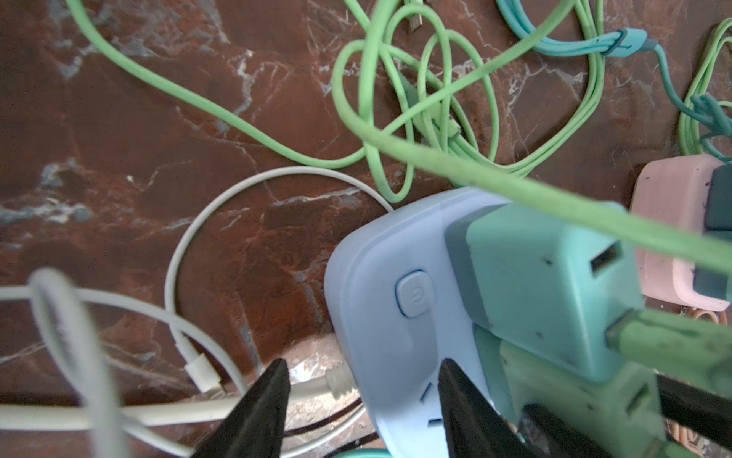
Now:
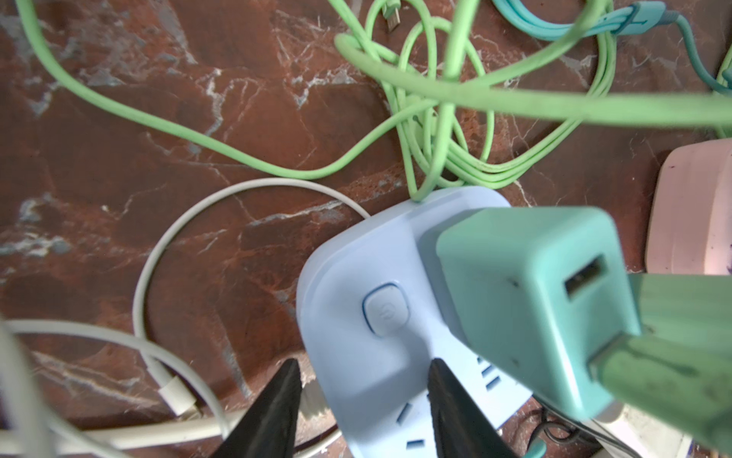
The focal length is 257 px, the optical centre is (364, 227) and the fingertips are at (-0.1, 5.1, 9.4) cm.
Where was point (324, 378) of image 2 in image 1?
[355, 355]
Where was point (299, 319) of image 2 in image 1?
[335, 298]
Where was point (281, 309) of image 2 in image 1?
[299, 289]
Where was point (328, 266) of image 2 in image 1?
[366, 250]
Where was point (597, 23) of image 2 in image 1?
[590, 43]
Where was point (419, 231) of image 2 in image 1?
[447, 222]
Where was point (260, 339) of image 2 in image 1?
[277, 319]
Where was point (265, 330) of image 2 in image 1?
[282, 309]
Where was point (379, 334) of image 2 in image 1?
[409, 316]
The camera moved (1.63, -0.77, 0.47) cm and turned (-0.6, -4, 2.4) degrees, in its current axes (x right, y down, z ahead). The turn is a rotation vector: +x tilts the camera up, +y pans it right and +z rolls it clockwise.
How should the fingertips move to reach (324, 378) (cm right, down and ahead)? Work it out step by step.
Match in image 1: (355, 355)
Lens distortion: small
With the camera's turn undone = (355, 355) rotated by (0.6, 4, -2.4) degrees = (378, 352)
Parallax in x = 378 - 324 = 54 px
Pixels from centre = 378 - 364 = 14 px
Depth = (focal length × move right - pixels from centre × move ahead) / parallax = (257 × 1.63 - 14 × 0.47) / 54 = (418.91 - 6.58) / 54 = 412.33 / 54 = 7.6 cm
Right of the camera ≈ -1.2 cm
Down from the camera ≈ 4.2 cm
Offset = (right, down, depth) - fingertips = (-1.2, 4.2, 7.6) - (-0.1, 5.1, 9.4) = (-1.1, -0.9, -1.8) cm
Would closing now pinch that exact spot? maybe
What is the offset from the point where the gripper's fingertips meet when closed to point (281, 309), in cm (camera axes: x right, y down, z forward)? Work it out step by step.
Match in image 1: (299, 289)
Lens distortion: small
With the camera's turn undone = (299, 289) rotated by (0.6, 4, -2.4) degrees = (320, 288)
Parallax in x = 320 - 281 = 39 px
Pixels from centre = 320 - 364 = -44 px
Depth = (focal length × move right - pixels from centre × move ahead) / parallax = (257 × 1.63 - (-44) × 0.47) / 39 = (418.91 - (-20.68)) / 39 = 439.59 / 39 = 11.3 cm
Right of the camera ≈ -3.6 cm
Down from the camera ≈ 3.4 cm
Offset = (right, down, depth) - fingertips = (-3.6, 3.4, 11.3) - (-0.1, 5.1, 9.4) = (-3.5, -1.7, 1.9) cm
Would closing now pinch that exact spot? no
